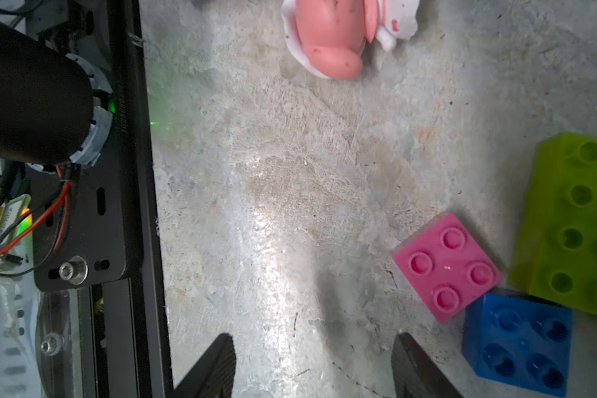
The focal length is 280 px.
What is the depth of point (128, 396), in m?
0.165
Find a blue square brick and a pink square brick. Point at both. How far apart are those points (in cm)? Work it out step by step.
Blue square brick: at (518, 344), depth ≈ 10.8 cm
Pink square brick: at (446, 266), depth ≈ 11.4 cm
Difference across the image ≈ 3.7 cm
Depth difference = 11.4 - 10.8 = 0.6 cm
Straight-line distance = sqrt(difference across the image^2 + depth difference^2) = sqrt(3.7^2 + 0.6^2) = 3.7 cm
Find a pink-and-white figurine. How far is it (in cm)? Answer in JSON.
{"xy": [337, 14], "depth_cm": 11.9}
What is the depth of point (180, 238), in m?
0.169
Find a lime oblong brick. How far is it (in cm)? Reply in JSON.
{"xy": [588, 221], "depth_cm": 10.6}
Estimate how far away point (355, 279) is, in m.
0.141
